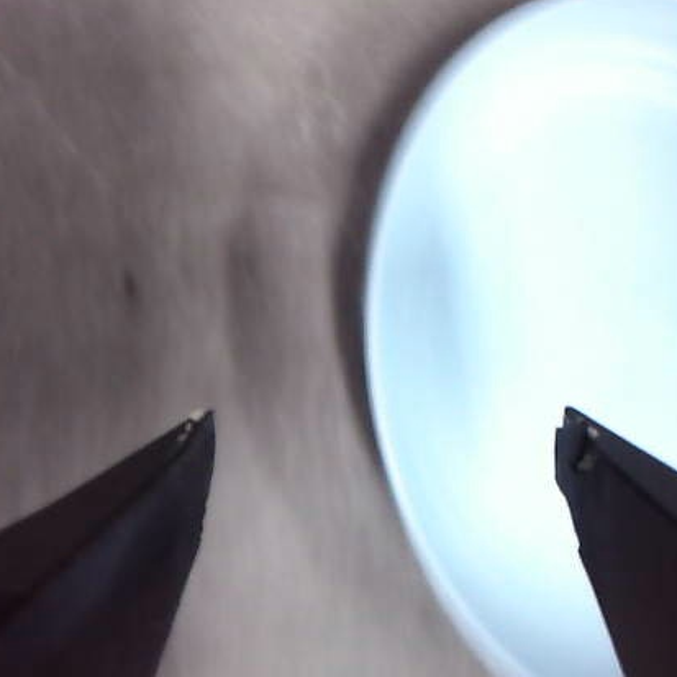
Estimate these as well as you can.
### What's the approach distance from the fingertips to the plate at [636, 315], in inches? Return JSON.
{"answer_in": 3.6}

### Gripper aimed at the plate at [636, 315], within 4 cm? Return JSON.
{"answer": false}

